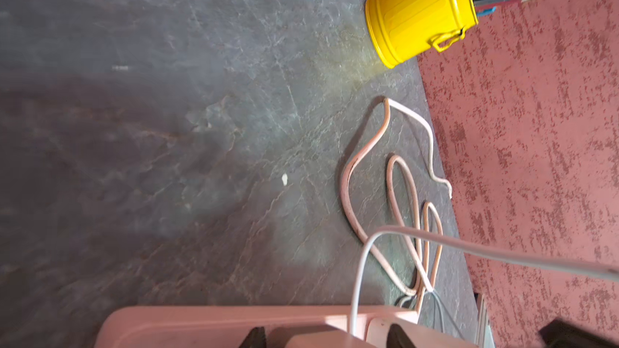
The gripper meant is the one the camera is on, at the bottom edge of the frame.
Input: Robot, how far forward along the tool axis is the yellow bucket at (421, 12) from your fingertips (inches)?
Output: 11.6 inches
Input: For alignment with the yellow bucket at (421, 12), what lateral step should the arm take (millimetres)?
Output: Right by 114 millimetres
